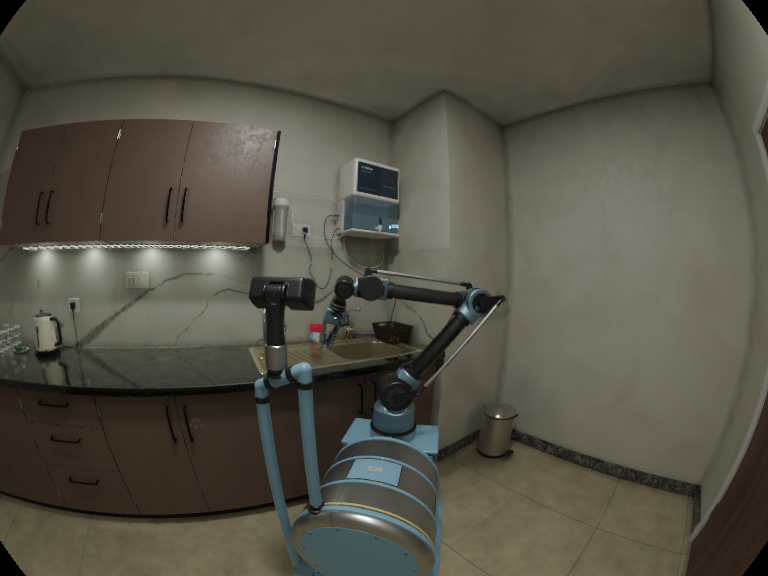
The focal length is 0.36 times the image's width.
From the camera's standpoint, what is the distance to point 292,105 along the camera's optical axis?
1576mm

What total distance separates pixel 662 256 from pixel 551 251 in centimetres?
80.4

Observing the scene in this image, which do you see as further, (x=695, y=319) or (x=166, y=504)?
(x=695, y=319)

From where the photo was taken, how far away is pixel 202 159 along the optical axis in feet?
3.522

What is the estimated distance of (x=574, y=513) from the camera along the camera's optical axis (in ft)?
3.035

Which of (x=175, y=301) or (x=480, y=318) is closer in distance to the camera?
(x=175, y=301)

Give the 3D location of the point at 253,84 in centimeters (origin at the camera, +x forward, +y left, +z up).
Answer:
(139.4, 89.7, 139.8)

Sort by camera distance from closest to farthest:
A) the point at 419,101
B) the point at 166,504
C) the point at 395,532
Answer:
the point at 395,532, the point at 166,504, the point at 419,101

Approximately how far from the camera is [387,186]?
5.818 feet

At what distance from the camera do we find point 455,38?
1033 mm

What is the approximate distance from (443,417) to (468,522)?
727 mm

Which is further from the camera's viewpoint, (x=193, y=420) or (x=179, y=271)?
(x=179, y=271)

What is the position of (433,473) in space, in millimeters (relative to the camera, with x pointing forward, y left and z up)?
(840, -180, -674)

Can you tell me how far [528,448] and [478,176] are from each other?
2.072 m

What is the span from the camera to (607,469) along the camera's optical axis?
1.154 metres

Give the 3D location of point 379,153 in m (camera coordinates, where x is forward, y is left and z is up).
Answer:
(2.001, 0.035, 1.056)

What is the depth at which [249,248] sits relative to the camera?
1.518 m

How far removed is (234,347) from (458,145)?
1.891 meters

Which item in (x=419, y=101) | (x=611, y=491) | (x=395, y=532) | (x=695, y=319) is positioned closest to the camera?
(x=395, y=532)

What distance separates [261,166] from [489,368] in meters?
2.007

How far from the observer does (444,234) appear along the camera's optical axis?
5.300 feet

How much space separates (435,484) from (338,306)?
760 millimetres

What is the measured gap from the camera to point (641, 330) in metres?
1.138
